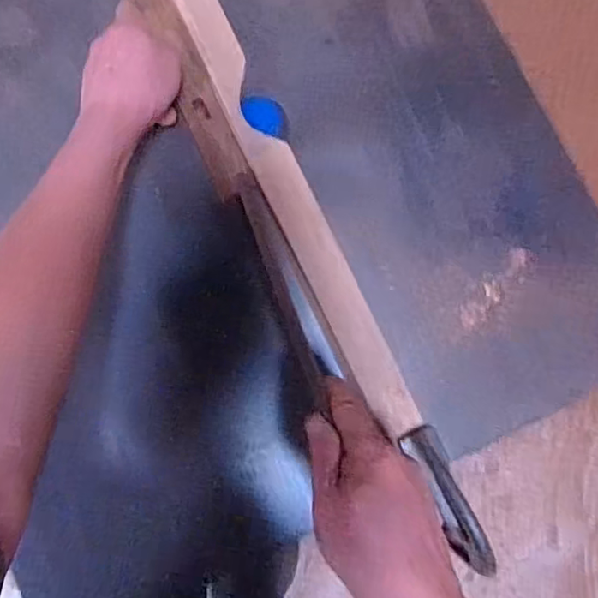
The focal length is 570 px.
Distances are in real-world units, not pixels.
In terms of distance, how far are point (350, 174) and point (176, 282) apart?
17.8 cm

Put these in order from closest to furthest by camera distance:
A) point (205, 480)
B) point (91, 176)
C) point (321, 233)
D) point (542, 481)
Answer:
point (91, 176) → point (321, 233) → point (205, 480) → point (542, 481)

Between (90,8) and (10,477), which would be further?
(90,8)

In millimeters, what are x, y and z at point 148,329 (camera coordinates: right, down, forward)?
(-133, 26, 491)

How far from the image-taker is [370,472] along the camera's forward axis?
14.06 inches

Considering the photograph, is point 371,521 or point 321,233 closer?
point 371,521

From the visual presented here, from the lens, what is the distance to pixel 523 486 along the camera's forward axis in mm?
1363

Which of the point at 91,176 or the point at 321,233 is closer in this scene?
the point at 91,176

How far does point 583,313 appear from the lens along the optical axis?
1.757 feet

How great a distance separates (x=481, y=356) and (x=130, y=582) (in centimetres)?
34.2

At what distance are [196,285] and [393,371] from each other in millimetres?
175

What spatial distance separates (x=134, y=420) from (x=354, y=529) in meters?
0.225

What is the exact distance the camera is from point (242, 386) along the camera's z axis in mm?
502

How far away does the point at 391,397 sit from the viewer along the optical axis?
0.453m

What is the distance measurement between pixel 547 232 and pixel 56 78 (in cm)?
44.3

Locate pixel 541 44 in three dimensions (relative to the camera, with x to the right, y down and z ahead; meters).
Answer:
(0.621, -0.673, 1.567)

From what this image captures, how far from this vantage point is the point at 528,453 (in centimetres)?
136.4

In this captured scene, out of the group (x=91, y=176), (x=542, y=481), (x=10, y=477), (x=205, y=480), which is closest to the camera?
(x=10, y=477)

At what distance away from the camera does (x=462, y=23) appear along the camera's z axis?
522mm

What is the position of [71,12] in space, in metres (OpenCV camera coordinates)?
(-0.200, -0.252, 0.458)

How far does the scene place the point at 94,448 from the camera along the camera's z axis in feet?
1.578

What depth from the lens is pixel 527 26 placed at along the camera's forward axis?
156.9cm

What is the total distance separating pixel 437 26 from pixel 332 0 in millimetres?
96
